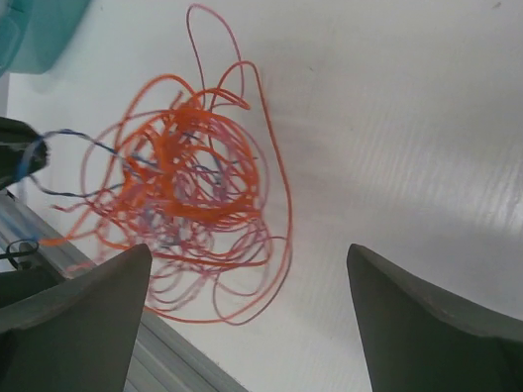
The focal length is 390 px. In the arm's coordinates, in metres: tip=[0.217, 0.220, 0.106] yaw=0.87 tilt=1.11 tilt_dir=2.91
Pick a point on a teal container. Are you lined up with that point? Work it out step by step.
Teal container: at (16, 17)
Going straight down, the gripper lands at: (368, 243)
Error right in the image ≈ -0.320 m
Error up in the image ≈ 0.214 m
Image right, in the arm's axes = (cos(yaw), sin(yaw)) = (cos(0.87), sin(0.87)) = (0.645, 0.764)
Image up, in the arm's axes = (-sin(yaw), cos(yaw)) = (-0.764, 0.645)
Move = error right * image right + error up * image up = -0.320 * (0.645, 0.764) + 0.214 * (-0.764, 0.645) = (-0.370, -0.106) m
New position = tip + move = (0.217, 0.220) + (-0.370, -0.106) = (-0.153, 0.114) m
Length of the move = sqrt((-0.370)^2 + (-0.106)^2) = 0.385 m
Lined up (within 0.02 m)? 0.385 >= 0.02, so no
